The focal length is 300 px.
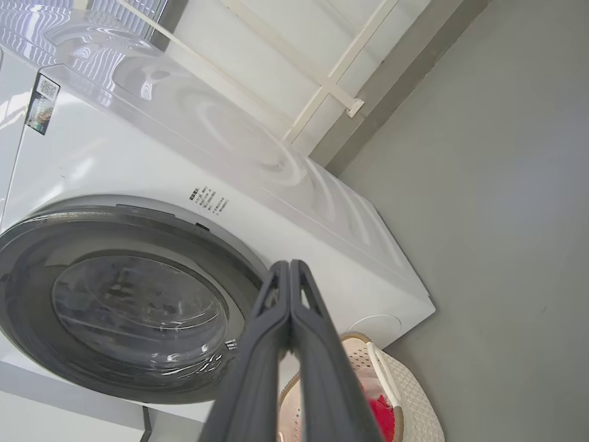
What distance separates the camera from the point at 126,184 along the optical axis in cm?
38.1

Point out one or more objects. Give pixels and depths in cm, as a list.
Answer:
- door [23,258]: 38.3 cm

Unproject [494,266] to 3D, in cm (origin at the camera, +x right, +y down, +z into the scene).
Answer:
(34.8, 7.9, 54.2)

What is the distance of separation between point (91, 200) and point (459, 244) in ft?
2.15

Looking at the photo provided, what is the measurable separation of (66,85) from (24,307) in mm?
349

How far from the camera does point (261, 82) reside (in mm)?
1117

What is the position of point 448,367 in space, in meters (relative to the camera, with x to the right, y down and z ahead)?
(0.260, 0.248, 0.520)

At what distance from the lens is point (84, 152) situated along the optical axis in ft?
1.17

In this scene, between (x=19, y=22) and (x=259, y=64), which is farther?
(x=259, y=64)

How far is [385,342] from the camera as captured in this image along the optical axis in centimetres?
56.1

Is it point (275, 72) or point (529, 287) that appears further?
point (275, 72)

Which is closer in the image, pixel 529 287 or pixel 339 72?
pixel 529 287

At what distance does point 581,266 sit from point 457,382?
0.820 feet

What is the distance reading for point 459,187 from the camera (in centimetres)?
69.8

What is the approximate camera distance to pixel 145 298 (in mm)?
547

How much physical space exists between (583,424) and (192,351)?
60.5cm

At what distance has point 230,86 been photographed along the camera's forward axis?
1112 millimetres

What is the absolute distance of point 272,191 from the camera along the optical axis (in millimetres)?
451
